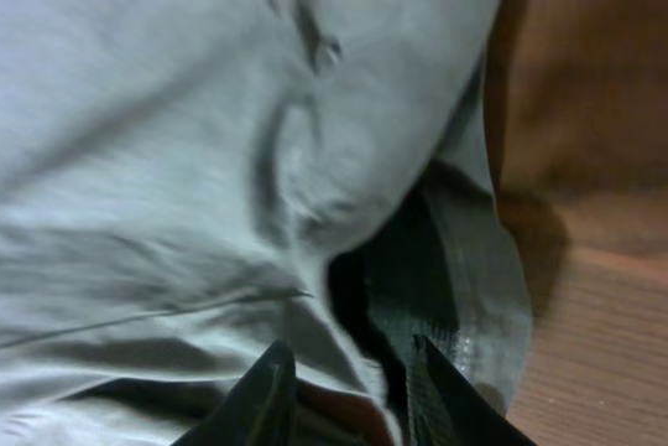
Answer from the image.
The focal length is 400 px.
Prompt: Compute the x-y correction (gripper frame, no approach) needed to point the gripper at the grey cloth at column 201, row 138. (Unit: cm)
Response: It's 5.5 centimetres left and 3.7 centimetres up in the gripper's frame.

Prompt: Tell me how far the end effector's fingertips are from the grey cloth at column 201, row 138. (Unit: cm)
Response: 10.2 centimetres in a straight line.

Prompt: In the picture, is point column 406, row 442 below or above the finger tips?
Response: Point column 406, row 442 appears below the finger tips in the picture.

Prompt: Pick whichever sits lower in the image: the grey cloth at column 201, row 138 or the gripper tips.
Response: The gripper tips are lower in the image.

